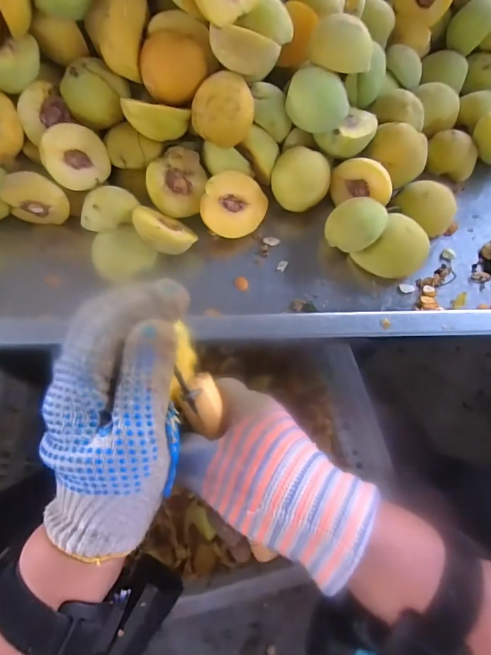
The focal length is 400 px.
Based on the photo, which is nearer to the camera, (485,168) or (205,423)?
(205,423)

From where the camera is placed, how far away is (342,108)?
0.374 m

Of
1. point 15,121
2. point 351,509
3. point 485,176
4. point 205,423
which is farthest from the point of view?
point 485,176

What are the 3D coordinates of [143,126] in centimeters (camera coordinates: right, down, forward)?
(-9.3, -18.4, 36.7)

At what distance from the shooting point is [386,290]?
1.277ft

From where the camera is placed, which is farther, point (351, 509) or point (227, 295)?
point (227, 295)

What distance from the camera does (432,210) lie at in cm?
39.9

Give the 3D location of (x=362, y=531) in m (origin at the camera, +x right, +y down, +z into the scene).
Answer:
(0.055, 0.096, 0.188)

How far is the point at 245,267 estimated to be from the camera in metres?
0.395

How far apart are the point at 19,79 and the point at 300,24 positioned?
25.8 cm

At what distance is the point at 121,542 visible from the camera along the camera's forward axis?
0.205 meters

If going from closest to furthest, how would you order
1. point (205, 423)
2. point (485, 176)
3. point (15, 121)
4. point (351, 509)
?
1. point (351, 509)
2. point (205, 423)
3. point (15, 121)
4. point (485, 176)

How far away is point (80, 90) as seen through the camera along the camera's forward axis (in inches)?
14.43

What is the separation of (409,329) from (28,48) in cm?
40.9

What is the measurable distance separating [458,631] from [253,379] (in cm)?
41.0

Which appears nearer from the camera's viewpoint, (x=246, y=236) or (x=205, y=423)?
(x=205, y=423)

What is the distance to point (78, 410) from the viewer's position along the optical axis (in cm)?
19.2

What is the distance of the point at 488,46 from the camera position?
0.456m

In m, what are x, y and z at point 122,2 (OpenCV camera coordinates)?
(-0.100, -0.264, 0.327)

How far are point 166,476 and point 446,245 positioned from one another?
35.4 centimetres

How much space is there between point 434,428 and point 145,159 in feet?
2.147

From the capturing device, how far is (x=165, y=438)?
0.202 meters

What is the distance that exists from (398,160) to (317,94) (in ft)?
0.324
